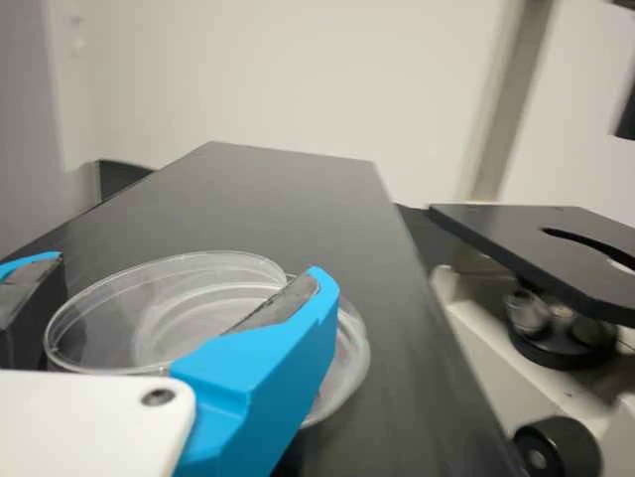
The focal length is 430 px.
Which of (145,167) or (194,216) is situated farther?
(145,167)

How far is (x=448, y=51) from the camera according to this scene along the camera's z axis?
940 millimetres

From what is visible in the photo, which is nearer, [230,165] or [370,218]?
[370,218]

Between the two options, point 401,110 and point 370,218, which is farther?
point 401,110

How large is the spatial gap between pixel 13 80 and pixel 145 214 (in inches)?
5.40

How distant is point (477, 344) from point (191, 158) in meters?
0.387

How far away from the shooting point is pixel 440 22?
0.923 metres

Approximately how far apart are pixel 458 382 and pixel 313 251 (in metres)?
0.144

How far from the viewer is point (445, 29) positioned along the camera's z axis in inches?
36.47

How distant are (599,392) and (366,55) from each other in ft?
2.760

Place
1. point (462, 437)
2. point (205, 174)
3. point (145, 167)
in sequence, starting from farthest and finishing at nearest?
point (145, 167) → point (205, 174) → point (462, 437)

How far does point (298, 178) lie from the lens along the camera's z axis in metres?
0.503

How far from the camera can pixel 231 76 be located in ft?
3.292

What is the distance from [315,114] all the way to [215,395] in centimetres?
99.6

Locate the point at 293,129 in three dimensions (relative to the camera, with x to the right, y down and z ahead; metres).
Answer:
(-0.060, -0.258, 1.034)

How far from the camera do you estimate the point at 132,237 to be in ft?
0.958

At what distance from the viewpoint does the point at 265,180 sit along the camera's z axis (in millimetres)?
480

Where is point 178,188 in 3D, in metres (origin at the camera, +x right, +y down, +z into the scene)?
(-0.133, -0.046, 0.410)

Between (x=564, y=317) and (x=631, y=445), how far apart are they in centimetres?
10.1

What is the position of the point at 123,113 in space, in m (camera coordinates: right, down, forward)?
(-0.476, -0.302, 1.066)

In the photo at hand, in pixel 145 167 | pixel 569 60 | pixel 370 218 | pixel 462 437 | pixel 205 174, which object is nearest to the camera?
pixel 462 437

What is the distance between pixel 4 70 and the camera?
1.066 ft

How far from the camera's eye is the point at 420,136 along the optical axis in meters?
1.011
